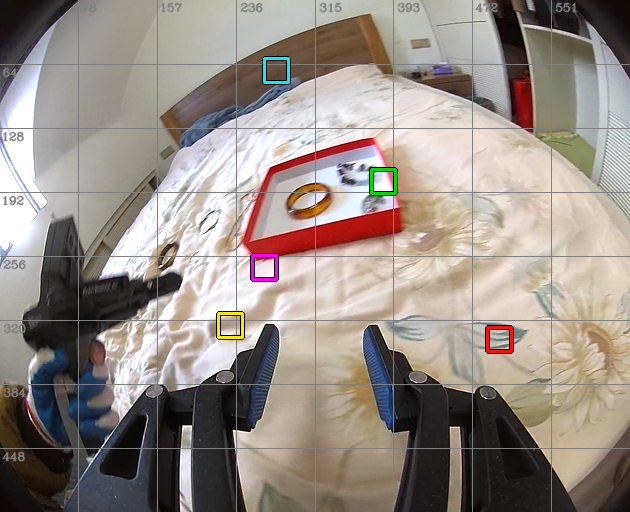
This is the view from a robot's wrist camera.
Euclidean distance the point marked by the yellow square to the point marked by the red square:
28.6 centimetres.
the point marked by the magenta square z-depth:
32.0 centimetres.
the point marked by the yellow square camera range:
27.9 centimetres.
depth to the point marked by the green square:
34.0 centimetres.
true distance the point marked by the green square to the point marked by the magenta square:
21.3 centimetres.
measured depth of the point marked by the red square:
15.1 centimetres.
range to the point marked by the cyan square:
131.5 centimetres.
